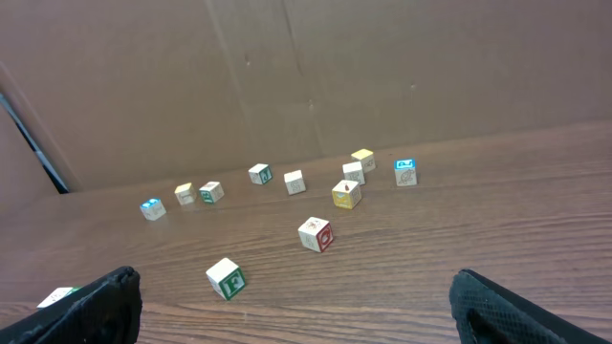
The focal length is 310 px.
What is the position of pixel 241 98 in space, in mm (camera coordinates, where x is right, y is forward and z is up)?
(-126, 633, 147)

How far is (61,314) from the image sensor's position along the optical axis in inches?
2.53

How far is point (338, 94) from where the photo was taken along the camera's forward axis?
0.58m

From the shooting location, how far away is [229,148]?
703mm

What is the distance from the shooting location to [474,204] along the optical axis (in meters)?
0.39

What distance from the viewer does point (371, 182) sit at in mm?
505

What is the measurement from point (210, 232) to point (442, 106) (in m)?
0.45

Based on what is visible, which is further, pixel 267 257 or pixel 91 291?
pixel 267 257

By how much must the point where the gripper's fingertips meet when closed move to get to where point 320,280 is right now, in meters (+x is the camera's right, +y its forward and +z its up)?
(0.020, 0.250, -0.087)

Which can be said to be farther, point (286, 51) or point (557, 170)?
point (286, 51)

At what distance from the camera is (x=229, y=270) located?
353mm

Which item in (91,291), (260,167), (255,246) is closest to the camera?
(91,291)

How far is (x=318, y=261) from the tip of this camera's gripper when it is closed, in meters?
0.29

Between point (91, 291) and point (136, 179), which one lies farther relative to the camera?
point (136, 179)

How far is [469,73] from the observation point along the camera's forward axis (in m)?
0.51

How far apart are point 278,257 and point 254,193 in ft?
0.67

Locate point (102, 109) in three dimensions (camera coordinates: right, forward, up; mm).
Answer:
(-492, 755, 151)

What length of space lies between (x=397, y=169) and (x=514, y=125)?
0.823 ft

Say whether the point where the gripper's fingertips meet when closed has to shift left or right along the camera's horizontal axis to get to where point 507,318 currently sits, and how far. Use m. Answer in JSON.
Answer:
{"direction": "right", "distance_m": 0.047}

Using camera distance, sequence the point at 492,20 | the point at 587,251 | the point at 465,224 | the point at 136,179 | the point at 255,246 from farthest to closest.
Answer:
the point at 136,179
the point at 492,20
the point at 255,246
the point at 465,224
the point at 587,251

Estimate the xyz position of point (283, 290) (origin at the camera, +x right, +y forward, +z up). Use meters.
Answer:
(-0.022, 0.346, -0.134)

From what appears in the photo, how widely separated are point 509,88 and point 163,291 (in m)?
0.61

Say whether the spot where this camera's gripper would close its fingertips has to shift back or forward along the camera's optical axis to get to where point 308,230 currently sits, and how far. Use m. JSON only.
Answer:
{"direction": "forward", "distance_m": 0.288}

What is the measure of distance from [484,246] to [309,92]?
39.2cm

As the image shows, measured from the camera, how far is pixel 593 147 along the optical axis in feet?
1.43

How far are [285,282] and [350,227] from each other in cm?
11.5

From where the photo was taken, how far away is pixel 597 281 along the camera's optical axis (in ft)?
0.86
